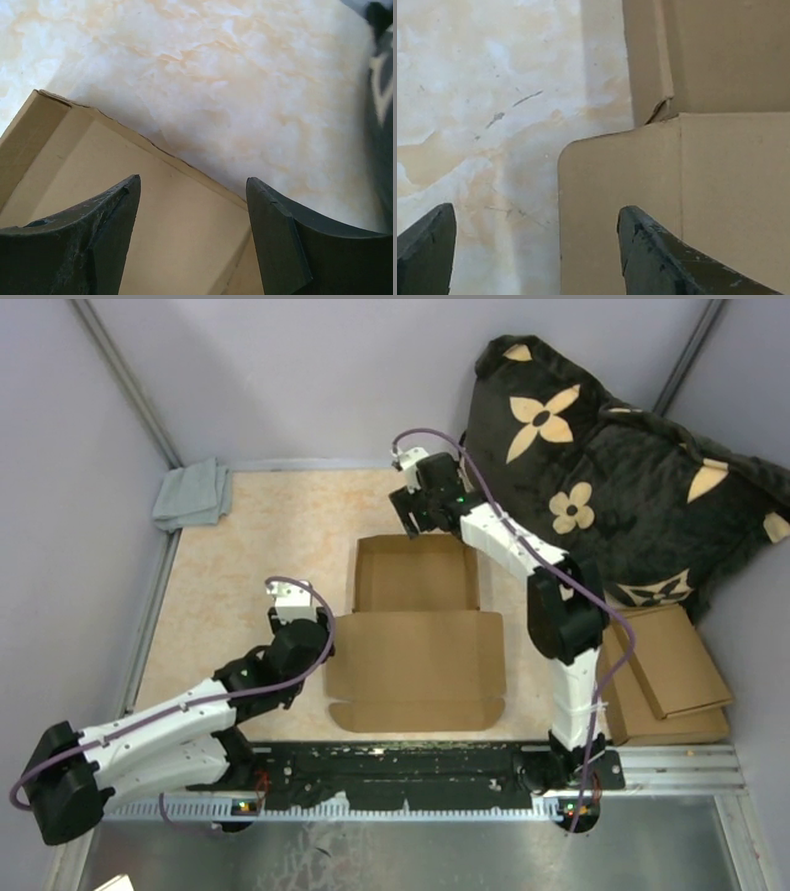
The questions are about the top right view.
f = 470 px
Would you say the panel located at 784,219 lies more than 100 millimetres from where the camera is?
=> yes
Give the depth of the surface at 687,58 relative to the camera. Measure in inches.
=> 11.7 inches
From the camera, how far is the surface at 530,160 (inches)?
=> 10.5 inches
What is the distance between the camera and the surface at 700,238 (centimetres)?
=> 21.8 centimetres
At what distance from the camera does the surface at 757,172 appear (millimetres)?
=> 224 millimetres
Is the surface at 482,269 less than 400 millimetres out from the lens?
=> yes
